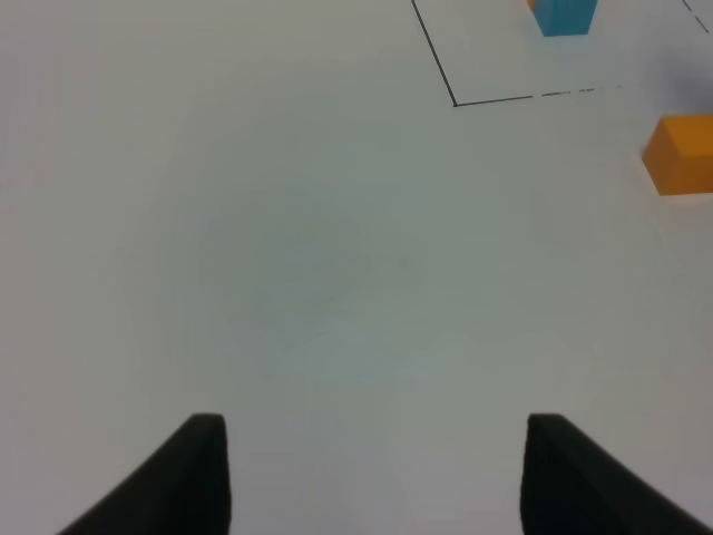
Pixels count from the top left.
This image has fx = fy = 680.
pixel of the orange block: 682,154
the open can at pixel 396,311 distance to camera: Open can not found
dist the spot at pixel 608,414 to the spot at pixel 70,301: 0.257m
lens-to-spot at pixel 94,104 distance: 0.441m
